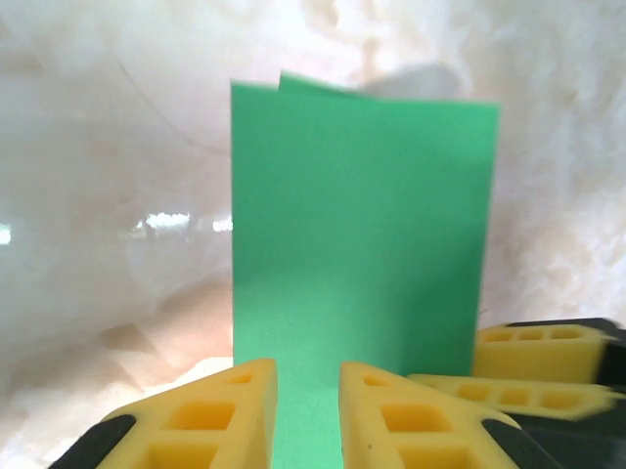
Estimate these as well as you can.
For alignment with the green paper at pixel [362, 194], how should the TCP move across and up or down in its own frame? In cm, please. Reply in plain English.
It's 1.6 cm right and 3.0 cm up.
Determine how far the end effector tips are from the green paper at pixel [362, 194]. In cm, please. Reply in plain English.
5.8 cm.
